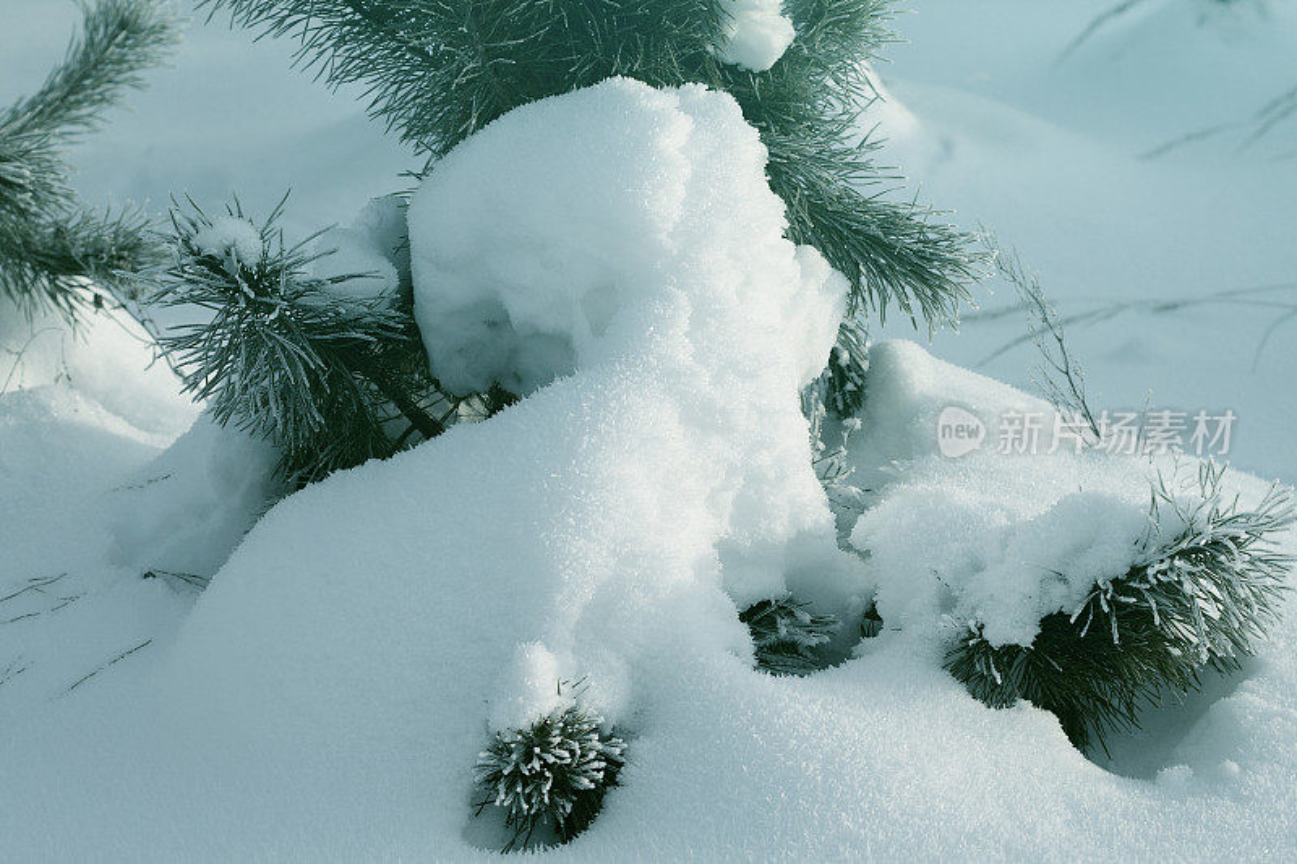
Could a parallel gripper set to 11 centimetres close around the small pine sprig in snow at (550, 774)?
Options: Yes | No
Yes
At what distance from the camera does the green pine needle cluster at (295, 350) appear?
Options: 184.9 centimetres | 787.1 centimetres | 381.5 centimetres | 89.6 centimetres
89.6 centimetres
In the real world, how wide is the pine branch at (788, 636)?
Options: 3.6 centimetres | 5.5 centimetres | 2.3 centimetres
5.5 centimetres
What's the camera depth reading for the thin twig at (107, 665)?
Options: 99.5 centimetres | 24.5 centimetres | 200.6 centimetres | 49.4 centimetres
99.5 centimetres
